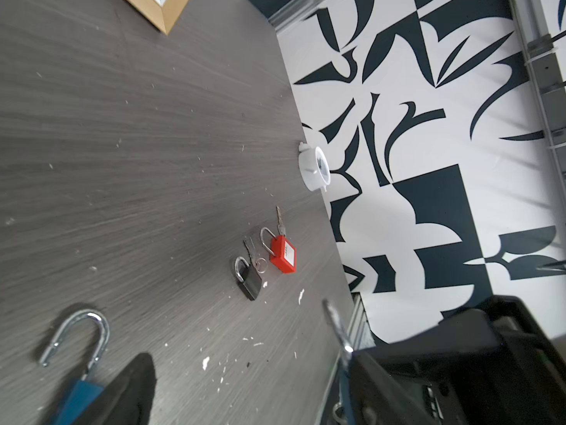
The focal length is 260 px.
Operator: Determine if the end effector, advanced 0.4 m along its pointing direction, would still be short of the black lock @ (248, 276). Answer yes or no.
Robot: No
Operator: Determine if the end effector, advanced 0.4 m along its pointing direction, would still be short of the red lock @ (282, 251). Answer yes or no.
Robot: No
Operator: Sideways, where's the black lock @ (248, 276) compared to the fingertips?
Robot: 0.003 m right
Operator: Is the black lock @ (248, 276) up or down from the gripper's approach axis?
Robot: Down
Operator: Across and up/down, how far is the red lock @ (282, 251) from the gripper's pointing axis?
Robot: 0.054 m right / 0.120 m down
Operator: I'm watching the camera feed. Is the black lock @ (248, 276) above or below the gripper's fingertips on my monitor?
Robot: Above
